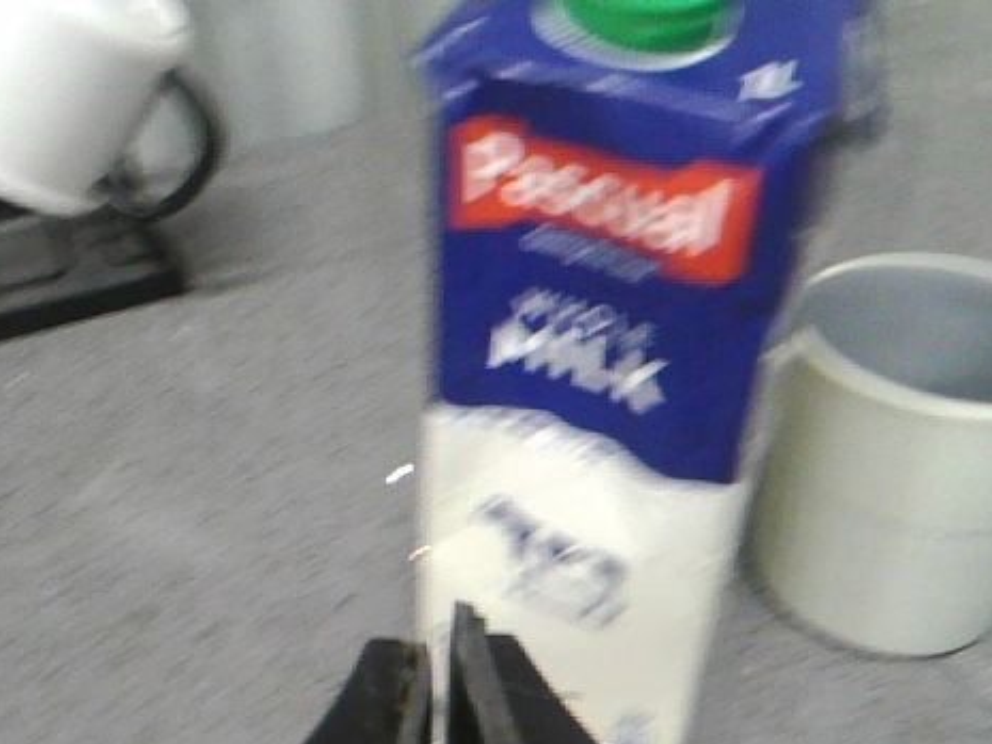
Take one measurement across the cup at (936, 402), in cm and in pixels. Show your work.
Real size ≈ 12.0 cm
Endpoints: (857, 649), (982, 261)
Apparent size = √((982 - 857)² + (649 - 261)²) = 408 px
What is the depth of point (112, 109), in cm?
41.9
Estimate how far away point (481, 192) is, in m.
0.191
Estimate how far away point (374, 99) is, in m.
0.711
